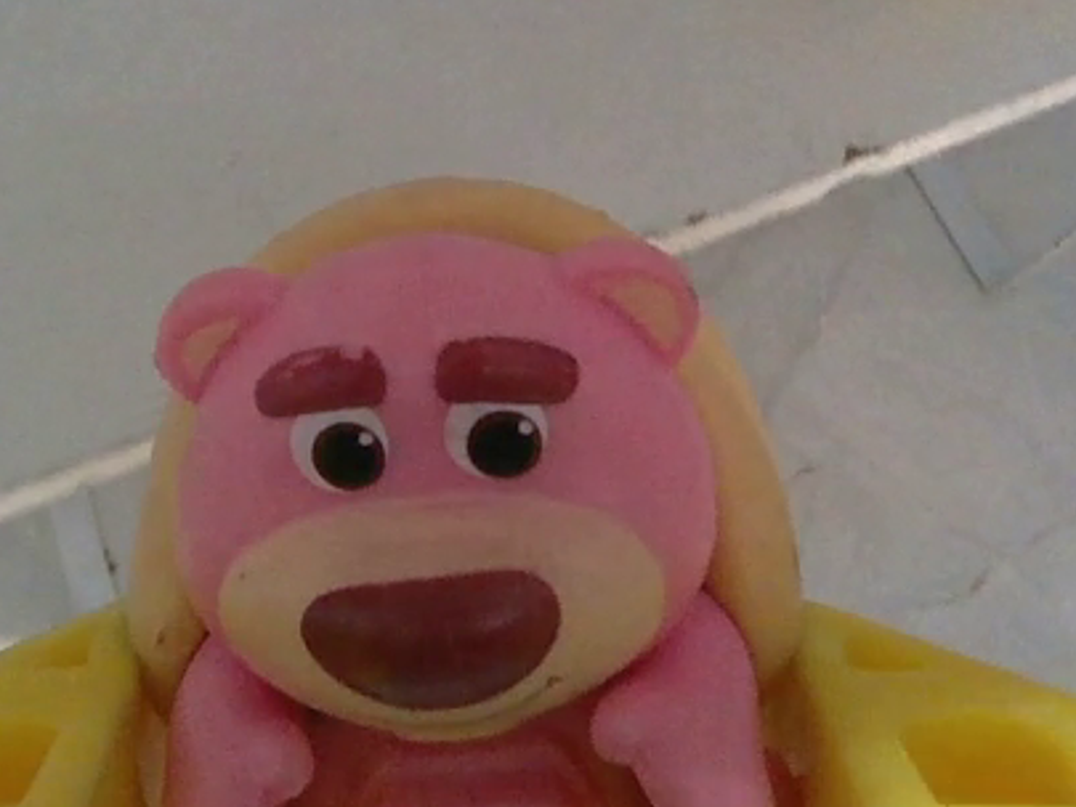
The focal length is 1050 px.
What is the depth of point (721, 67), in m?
0.16
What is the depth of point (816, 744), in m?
0.07
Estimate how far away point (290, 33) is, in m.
0.17
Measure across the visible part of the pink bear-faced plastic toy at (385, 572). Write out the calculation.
True size ≈ 3.3 cm
Opposite edges: (184, 572), (705, 572)
Size in pixels = 705 - 184 = 521 px
